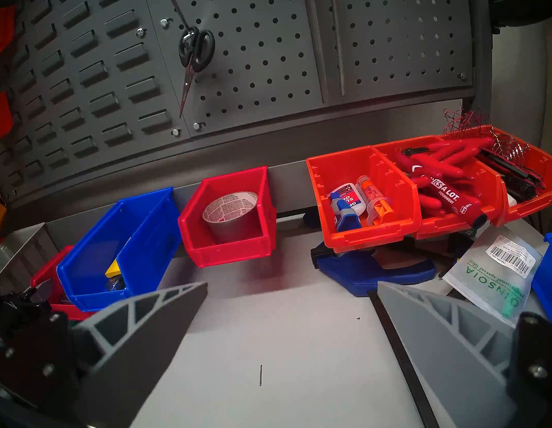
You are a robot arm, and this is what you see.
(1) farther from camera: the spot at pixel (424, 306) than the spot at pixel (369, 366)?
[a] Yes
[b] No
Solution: b
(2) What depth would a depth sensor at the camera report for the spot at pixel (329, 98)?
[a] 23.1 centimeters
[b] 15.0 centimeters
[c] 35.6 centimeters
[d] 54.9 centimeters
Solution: c
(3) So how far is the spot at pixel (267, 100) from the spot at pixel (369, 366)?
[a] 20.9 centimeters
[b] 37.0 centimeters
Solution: b
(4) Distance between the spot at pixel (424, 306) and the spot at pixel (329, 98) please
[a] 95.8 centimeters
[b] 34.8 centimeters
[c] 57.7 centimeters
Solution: b
